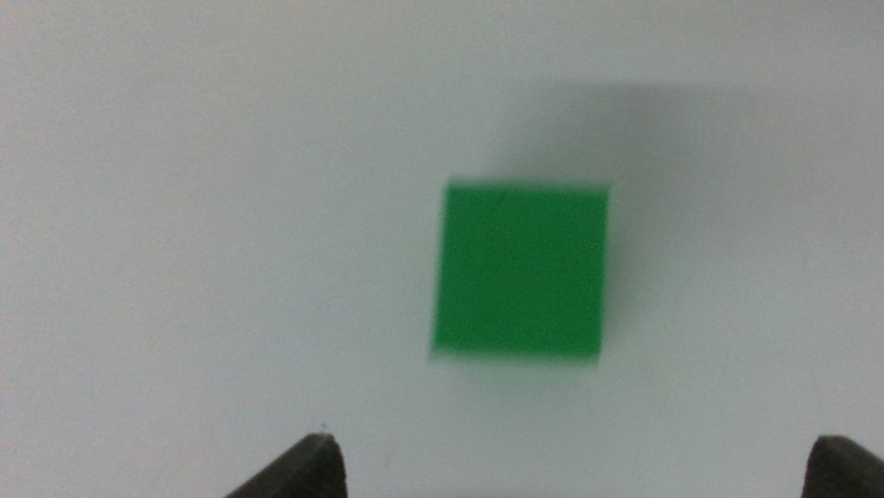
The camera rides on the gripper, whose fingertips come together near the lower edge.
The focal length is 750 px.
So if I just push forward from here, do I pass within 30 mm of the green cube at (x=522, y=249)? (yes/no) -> yes
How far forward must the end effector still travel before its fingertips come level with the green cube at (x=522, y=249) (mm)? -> To be level with the green cube at (x=522, y=249), the gripper must still advance 102 mm.
